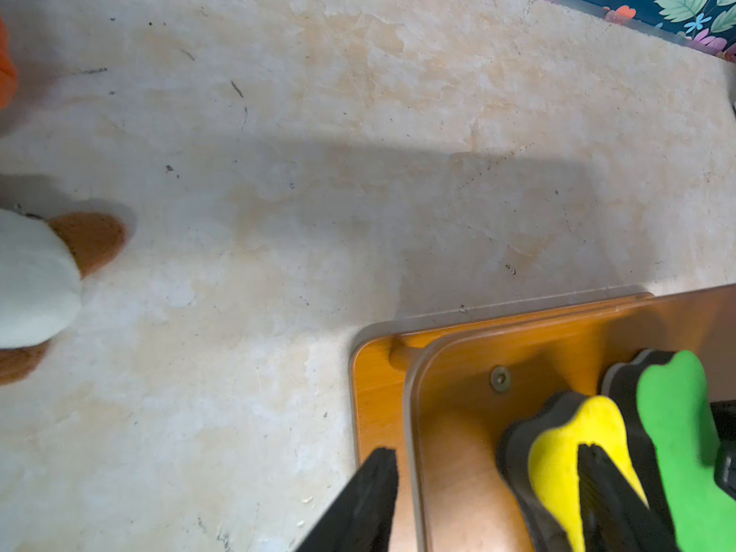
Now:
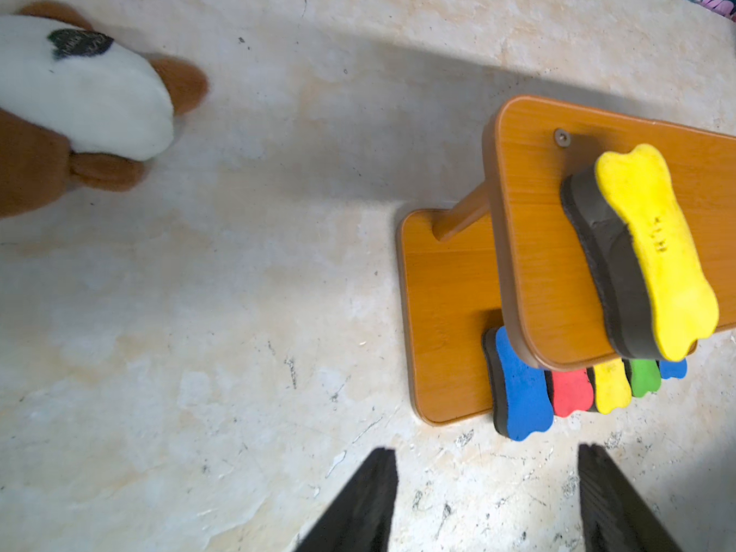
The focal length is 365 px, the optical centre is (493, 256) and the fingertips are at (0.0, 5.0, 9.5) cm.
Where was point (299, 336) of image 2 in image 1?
[235, 505]
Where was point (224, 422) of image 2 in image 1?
out of view
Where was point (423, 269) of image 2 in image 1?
[377, 407]
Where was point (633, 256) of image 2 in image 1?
out of view
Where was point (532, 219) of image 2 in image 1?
[457, 503]
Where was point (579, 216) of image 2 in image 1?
[515, 490]
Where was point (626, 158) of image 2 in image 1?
[568, 431]
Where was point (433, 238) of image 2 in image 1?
[389, 368]
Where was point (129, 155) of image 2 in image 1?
[23, 344]
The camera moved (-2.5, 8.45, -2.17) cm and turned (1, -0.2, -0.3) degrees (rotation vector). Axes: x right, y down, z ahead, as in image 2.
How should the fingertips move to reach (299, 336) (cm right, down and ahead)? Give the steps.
In image 1: (235, 505)
Lens distortion: small
Corrected for the turn = (235, 505) rotated by (-1, 0.2, 0.3) degrees = (232, 512)
Parallax in y = 512 − 336 = 176 px
Pixels from centre = 512 − 256 = 256 px
Depth = (focal length × move down − pixels from centre × move ahead) ÷ parallax = (365 × 8.45 − 256 × (-2.17)) ÷ 176 = (3084.25 − (-555.52)) ÷ 176 = 3639.77 ÷ 176 = 20.7 cm
Right of the camera ≈ -11.0 cm
Down from the camera ≈ 4.2 cm
Offset = (right, down, depth) − fingertips = (-11.0, 4.2, 20.7) − (0.0, 5.0, 9.5) = (-11.0, -0.8, 11.2) cm
Between the fingers? no
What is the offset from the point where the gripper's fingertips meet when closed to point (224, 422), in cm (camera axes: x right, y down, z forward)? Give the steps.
In image 1: out of view, so can't triangulate
Depth ≈ 19.2 cm
Right of the camera ≈ -14.2 cm
Down from the camera ≈ 8.2 cm
Offset = (right, down, depth) − fingertips = (-14.2, 8.2, 19.2) − (0.0, 5.0, 9.5) = (-14.2, 3.2, 9.7) cm
Between the fingers? no
